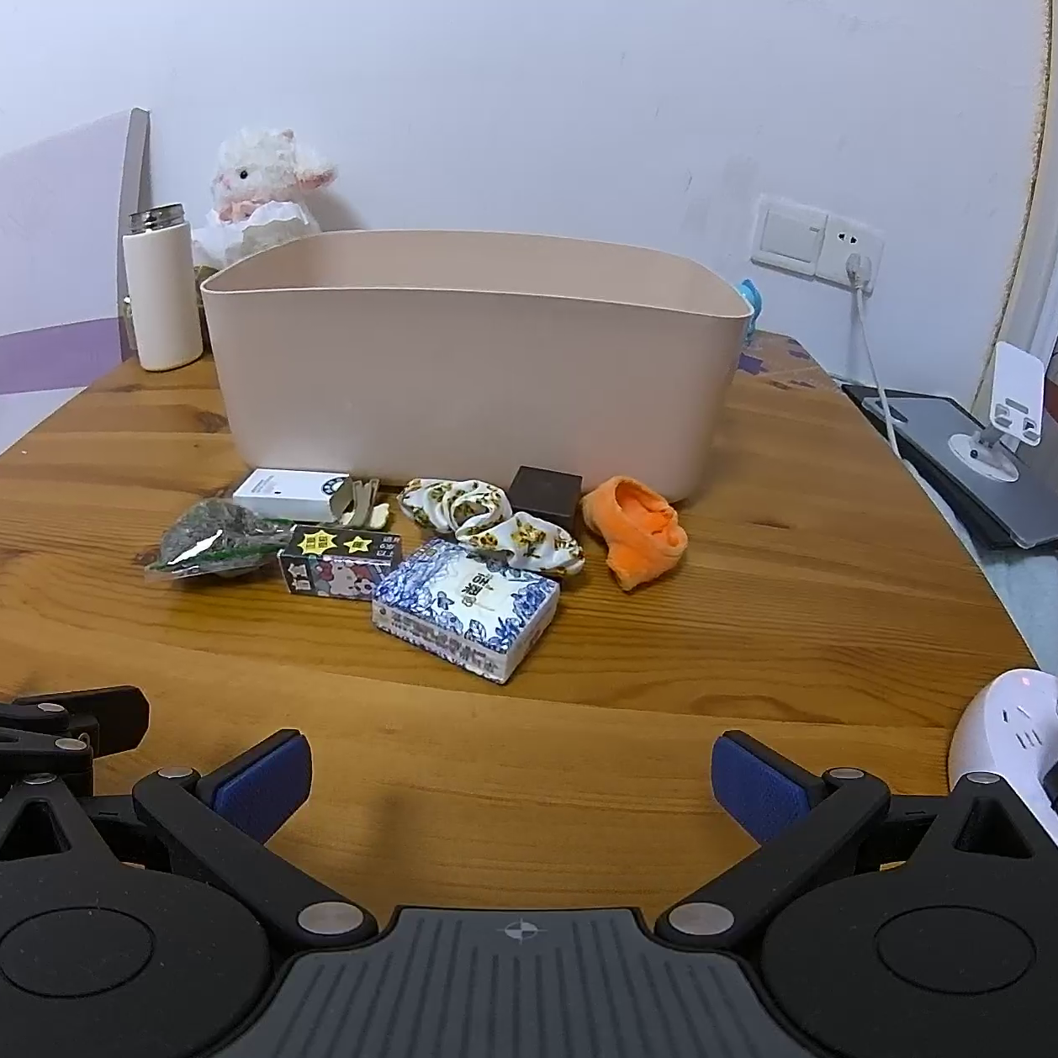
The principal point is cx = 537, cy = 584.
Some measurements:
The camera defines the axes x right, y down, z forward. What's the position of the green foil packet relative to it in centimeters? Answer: (-14.2, -2.2, 25.8)
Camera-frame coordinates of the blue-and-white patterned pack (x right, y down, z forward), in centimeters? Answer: (-2.3, 1.2, 24.0)
